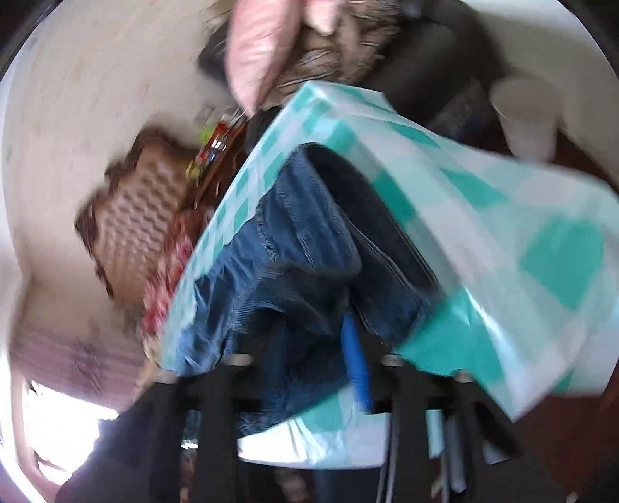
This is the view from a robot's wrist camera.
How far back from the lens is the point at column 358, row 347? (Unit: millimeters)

Measured from the camera, the point at column 358, row 347 is 88mm away.

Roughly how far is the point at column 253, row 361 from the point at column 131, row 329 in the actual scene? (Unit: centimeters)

Straight-line distance, the point at column 253, row 361 to the point at column 131, row 329: 340.6cm.

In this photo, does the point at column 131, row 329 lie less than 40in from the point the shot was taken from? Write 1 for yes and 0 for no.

0

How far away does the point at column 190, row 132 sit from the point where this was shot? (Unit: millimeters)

From the viewpoint of this photo, the point at column 190, row 132 is 1252mm away.

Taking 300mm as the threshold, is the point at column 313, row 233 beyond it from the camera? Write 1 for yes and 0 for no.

0

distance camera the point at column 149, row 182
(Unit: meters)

Measured from the camera, the point at column 149, row 182 is 1.329m away.

